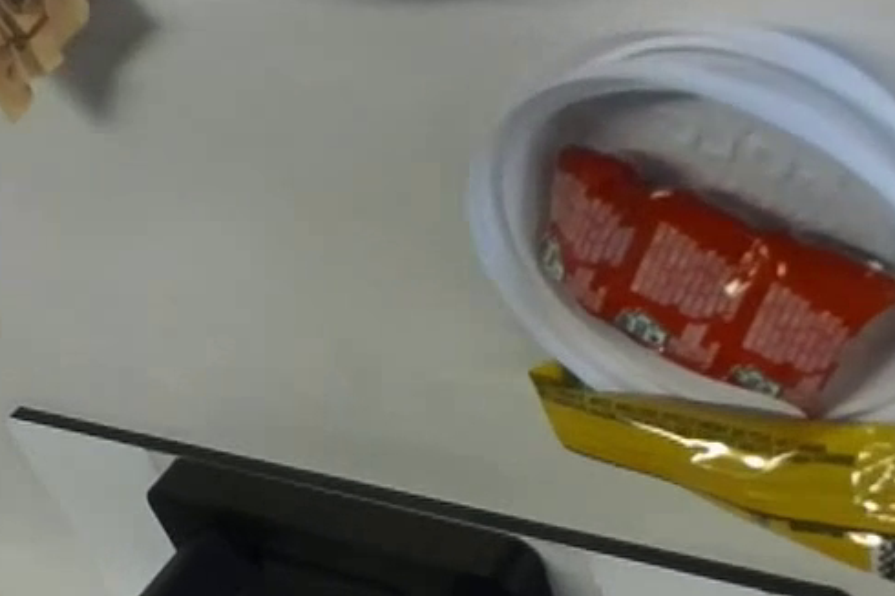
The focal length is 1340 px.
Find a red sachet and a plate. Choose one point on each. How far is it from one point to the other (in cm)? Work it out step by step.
Red sachet: at (715, 280), depth ≈ 24.3 cm
Plate: at (762, 150), depth ≈ 22.6 cm
Offset across the image ≈ 2.0 cm
Depth offset = 24.3 - 22.6 = 1.7 cm
Distance = √(offset across the image² + depth offset²) = √(2.0² + 1.7²) = 2.6 cm
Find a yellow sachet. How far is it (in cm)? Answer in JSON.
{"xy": [788, 470], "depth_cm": 25.9}
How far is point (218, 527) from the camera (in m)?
0.413
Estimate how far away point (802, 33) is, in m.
0.218
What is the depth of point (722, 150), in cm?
23.0
